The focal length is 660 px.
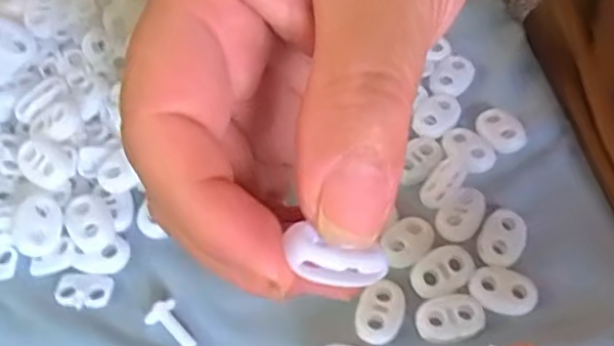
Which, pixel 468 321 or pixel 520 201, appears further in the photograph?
pixel 520 201

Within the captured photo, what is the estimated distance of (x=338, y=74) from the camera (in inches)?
5.03

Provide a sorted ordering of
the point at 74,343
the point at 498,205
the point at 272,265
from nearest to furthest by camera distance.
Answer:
the point at 272,265
the point at 74,343
the point at 498,205

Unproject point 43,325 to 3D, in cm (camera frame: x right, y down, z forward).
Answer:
(-8.6, 5.0, 21.6)

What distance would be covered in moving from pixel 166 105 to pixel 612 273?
0.574 ft

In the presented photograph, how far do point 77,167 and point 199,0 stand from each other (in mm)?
129

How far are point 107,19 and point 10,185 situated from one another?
0.075 metres

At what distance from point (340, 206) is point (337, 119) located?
0.017 m

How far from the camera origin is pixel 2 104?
9.96 inches

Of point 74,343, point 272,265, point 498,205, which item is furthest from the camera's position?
point 498,205

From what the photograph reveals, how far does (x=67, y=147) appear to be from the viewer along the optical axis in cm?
24.4

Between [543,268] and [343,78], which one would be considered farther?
[543,268]

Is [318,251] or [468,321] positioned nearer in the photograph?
[318,251]

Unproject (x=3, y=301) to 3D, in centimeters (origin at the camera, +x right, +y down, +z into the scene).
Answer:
(-10.2, 4.3, 22.3)

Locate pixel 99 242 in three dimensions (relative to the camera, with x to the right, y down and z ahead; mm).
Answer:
(-70, 24, 226)

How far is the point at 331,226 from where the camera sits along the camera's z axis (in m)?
0.124

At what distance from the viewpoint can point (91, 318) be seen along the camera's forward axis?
218 mm

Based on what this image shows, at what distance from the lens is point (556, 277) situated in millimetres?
225

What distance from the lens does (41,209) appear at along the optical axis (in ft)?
0.757

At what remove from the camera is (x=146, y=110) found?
12.5 cm

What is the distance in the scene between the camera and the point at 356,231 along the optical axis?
0.125 m

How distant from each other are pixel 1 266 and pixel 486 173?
0.176m
